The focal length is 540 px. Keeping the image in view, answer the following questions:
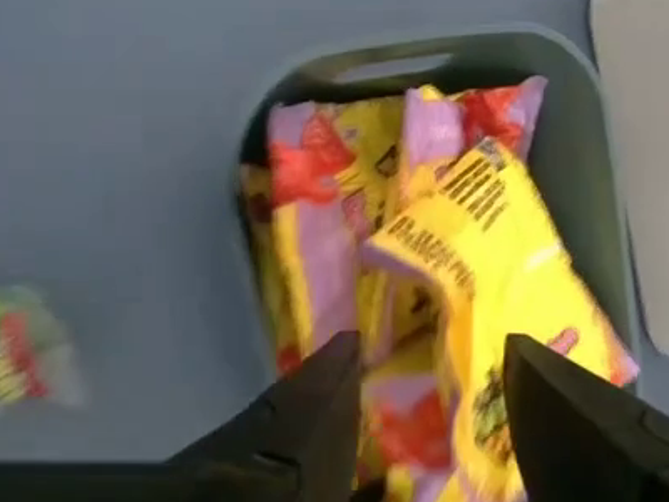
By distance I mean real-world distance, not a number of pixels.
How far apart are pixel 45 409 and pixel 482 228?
129mm

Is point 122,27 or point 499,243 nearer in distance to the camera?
point 499,243

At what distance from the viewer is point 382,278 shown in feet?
0.445

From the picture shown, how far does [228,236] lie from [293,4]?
0.244 feet

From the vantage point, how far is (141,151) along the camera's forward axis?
16.0 cm

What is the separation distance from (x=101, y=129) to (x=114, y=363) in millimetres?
66

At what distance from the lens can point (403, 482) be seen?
0.141m

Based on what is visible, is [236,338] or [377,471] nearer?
[377,471]

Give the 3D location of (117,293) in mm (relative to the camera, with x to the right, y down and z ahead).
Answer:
(-61, 12, 161)

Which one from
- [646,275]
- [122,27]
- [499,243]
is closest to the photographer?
[499,243]

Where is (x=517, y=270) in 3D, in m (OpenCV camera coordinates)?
(0.048, 0.005, 0.137)

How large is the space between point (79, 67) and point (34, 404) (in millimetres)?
92

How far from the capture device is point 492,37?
0.434 ft

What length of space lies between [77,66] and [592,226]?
152mm

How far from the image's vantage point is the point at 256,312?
0.565ft

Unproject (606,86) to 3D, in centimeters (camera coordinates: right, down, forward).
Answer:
(11.0, -6.7, 20.9)

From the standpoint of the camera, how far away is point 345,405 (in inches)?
3.27

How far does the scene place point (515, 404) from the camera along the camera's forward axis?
0.305ft

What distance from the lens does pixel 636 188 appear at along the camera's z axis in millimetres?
212

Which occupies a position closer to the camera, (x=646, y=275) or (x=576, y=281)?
(x=576, y=281)

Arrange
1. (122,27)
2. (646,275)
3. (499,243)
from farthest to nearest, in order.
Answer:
(646,275), (122,27), (499,243)

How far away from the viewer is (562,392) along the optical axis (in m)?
0.075

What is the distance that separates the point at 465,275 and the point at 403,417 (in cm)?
4.2
